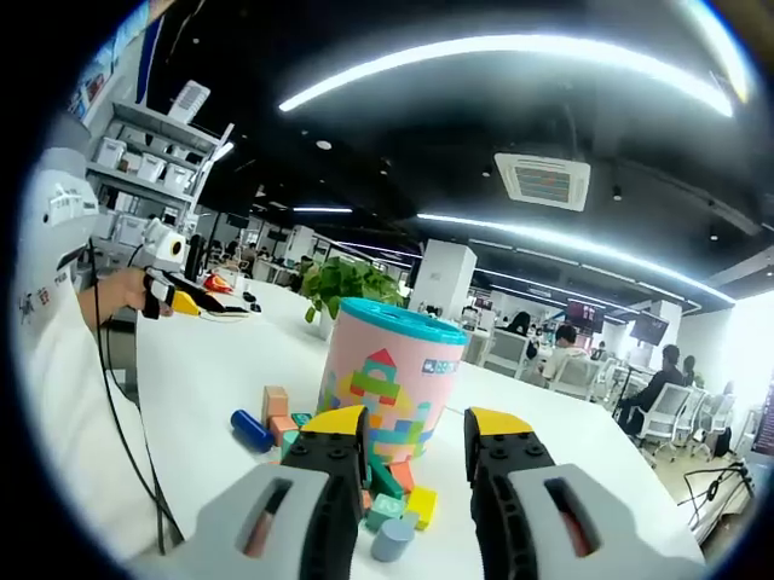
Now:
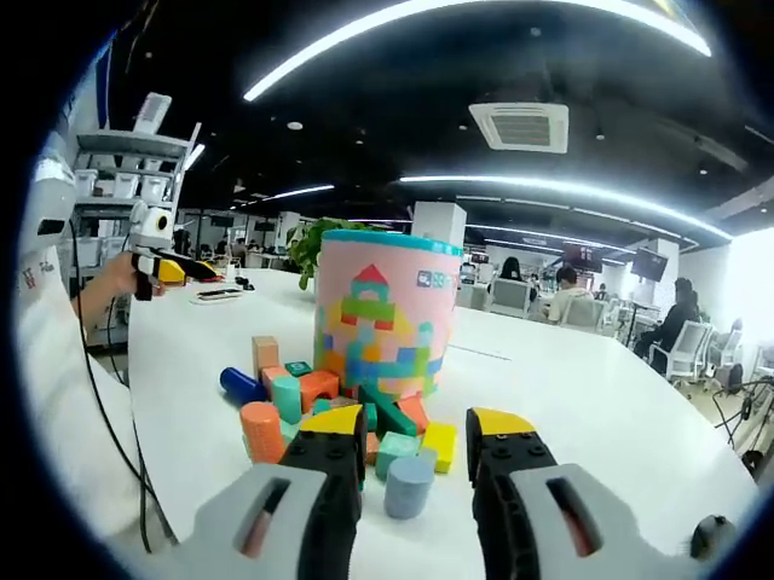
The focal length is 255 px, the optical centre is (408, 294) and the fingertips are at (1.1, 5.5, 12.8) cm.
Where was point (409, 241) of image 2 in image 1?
[421, 332]
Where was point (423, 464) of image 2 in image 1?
[406, 525]
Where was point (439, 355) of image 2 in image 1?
[431, 428]
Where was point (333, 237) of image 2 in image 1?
[351, 311]
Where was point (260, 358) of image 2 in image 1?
[270, 407]
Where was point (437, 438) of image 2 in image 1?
[420, 501]
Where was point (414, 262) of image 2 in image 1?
[422, 352]
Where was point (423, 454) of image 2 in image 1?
[407, 516]
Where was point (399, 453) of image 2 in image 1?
[387, 513]
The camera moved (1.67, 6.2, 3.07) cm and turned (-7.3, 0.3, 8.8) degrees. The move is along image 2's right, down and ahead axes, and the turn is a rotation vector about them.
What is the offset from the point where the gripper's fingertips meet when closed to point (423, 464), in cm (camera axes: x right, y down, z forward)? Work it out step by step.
Same point in image 1: (406, 525)
Lens distortion: too large to triangulate
Depth by eye ≈ 13.9 cm
Right of the camera ≈ 1.0 cm
Down from the camera ≈ 11.1 cm
Offset = (right, down, depth) − fingertips = (1.0, 11.1, 13.9) − (1.1, 5.5, 12.8) = (-0.1, 5.6, 1.1) cm
Between the fingers? no
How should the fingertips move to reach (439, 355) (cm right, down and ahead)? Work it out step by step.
Same point in image 1: (431, 428)
Lens distortion: too large to triangulate
Depth by eye ≈ 32.1 cm
Right of the camera ≈ 4.1 cm
Down from the camera ≈ 7.9 cm
Offset = (right, down, depth) − fingertips = (4.1, 7.9, 32.1) − (1.1, 5.5, 12.8) = (3.0, 2.4, 19.3) cm
Between the fingers? no
